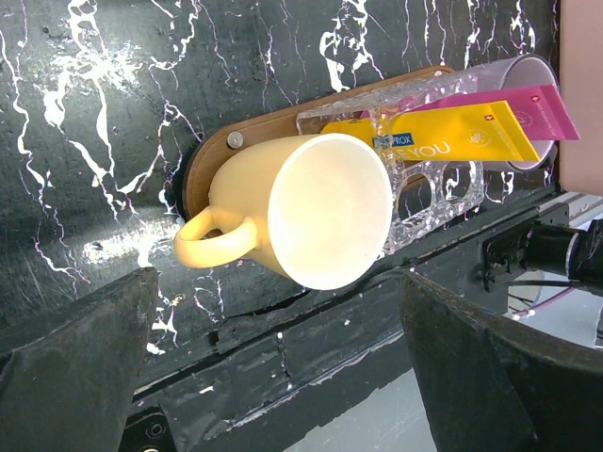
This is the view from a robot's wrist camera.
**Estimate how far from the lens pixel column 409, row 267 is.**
Approx. 45.3 cm

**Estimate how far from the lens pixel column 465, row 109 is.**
Approx. 20.7 cm

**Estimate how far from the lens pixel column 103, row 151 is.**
Approx. 25.9 cm

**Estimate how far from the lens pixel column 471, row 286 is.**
Approx. 52.2 cm

